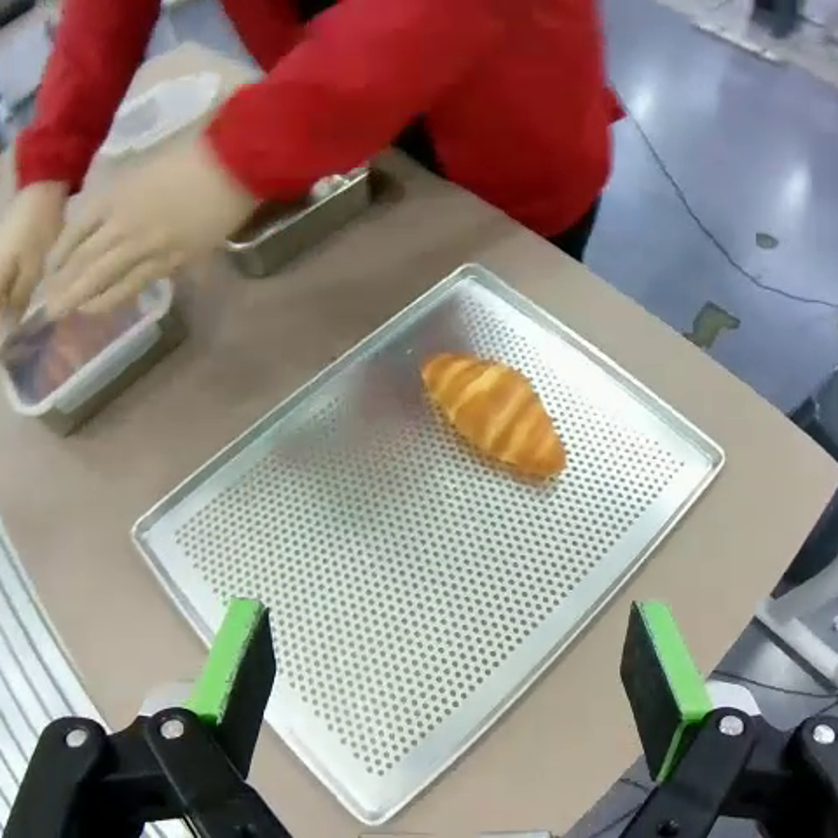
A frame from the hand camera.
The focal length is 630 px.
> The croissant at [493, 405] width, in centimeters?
6.7 cm
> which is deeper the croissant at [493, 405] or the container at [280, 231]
The container
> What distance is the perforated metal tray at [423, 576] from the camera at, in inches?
18.4 in
